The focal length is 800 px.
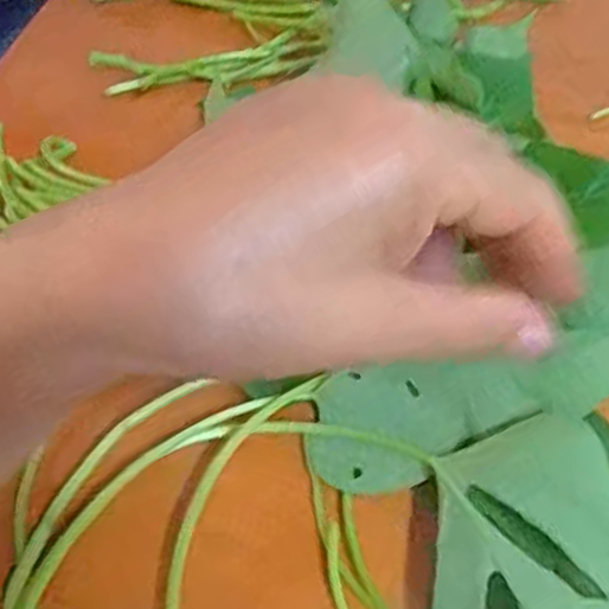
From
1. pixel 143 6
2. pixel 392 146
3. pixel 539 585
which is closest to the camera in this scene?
pixel 392 146

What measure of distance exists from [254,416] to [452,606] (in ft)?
0.282

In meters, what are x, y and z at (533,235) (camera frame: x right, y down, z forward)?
(0.058, -0.019, 0.214)

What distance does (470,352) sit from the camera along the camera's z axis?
0.219 metres

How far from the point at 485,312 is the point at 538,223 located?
0.026m

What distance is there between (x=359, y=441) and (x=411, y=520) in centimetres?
3.0

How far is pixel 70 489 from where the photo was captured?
27.1 centimetres

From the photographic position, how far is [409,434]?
0.946ft

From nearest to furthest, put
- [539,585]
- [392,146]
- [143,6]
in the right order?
[392,146], [539,585], [143,6]

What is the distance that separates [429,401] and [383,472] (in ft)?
0.096

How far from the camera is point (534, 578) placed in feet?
0.830

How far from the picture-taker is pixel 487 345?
0.218 meters

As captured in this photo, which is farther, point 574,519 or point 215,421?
point 215,421

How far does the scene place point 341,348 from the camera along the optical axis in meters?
0.197

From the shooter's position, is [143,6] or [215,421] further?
[143,6]

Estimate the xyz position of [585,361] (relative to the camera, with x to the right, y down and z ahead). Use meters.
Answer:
(0.093, 0.018, 0.287)

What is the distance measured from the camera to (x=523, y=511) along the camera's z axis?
263 millimetres

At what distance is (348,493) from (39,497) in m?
0.104

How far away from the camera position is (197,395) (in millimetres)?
293

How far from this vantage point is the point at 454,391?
289 mm

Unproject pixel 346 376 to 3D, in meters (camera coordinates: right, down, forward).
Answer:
(0.014, 0.025, 0.296)

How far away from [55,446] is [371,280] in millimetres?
145

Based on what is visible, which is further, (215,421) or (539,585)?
(215,421)
